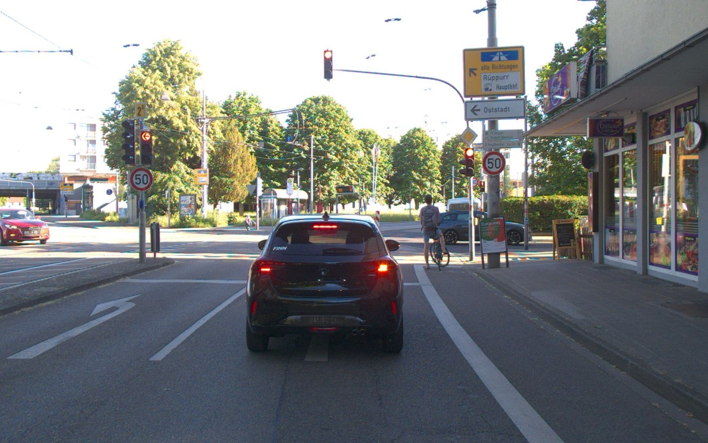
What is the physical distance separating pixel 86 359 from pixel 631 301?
7423 mm

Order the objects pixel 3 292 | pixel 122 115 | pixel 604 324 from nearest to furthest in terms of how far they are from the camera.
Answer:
1. pixel 604 324
2. pixel 3 292
3. pixel 122 115

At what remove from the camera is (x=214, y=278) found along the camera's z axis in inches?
575

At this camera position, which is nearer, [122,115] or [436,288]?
[436,288]

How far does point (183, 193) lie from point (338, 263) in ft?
181

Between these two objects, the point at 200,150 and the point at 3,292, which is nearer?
the point at 3,292

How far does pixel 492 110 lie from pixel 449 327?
382 inches

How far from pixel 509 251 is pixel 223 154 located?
4518 centimetres

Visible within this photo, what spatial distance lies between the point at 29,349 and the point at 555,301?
719cm

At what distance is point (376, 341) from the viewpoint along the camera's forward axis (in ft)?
25.4

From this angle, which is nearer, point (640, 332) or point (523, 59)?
point (640, 332)

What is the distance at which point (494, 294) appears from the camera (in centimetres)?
1243

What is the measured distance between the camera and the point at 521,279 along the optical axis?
13.8 m

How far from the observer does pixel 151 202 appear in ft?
206

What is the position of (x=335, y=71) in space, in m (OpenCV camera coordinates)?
(-0.58, -4.32, 20.71)

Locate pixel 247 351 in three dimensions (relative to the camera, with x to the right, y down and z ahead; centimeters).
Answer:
(-116, 133, 740)

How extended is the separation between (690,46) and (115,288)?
10350 millimetres

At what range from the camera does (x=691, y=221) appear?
12.5 m

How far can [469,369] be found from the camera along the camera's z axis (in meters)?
6.72

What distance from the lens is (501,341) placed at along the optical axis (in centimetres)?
817

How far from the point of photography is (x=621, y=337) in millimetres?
7626

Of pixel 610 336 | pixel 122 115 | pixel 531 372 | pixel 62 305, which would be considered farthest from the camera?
pixel 122 115

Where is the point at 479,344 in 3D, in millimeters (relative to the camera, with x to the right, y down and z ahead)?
(1446, 1342, 7878)
